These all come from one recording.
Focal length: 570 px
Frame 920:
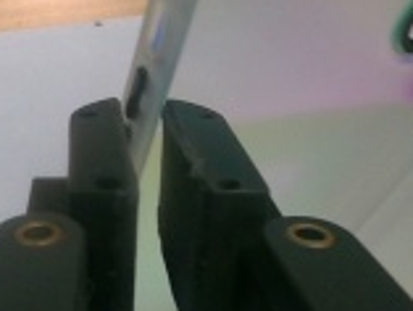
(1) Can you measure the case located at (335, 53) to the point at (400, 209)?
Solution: 0.052 meters
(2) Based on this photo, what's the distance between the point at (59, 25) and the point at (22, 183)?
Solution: 0.081 meters
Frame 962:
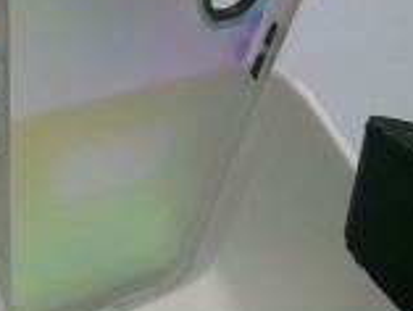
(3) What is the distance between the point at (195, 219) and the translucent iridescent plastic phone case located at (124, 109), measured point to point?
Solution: 0.070 meters
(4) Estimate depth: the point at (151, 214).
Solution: 0.194 meters
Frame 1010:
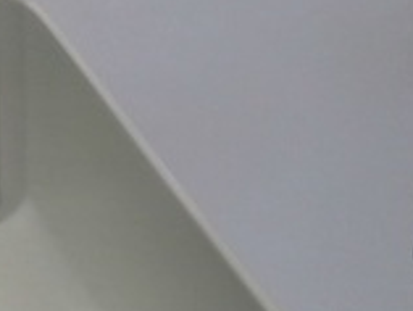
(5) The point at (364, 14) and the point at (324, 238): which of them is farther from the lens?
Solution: the point at (364, 14)
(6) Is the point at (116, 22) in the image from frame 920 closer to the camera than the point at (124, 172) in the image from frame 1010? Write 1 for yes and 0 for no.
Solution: 0
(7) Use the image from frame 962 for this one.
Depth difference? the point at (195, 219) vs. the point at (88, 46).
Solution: 0.083 meters
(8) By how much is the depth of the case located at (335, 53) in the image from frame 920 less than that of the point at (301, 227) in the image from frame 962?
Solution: 0.054 meters
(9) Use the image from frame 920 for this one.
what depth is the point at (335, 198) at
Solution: 0.150 meters
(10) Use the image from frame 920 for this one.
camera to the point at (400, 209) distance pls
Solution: 0.151 meters
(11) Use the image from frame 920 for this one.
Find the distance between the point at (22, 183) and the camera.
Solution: 0.205 meters
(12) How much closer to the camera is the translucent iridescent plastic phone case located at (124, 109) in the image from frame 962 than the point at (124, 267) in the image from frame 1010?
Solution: 0.037 meters
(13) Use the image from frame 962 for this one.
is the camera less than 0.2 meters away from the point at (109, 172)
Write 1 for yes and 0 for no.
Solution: 1
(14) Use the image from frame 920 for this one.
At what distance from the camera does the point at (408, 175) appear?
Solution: 0.145 meters
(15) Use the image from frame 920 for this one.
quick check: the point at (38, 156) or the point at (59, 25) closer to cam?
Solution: the point at (38, 156)
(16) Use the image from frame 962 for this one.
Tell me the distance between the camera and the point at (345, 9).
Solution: 0.341 meters
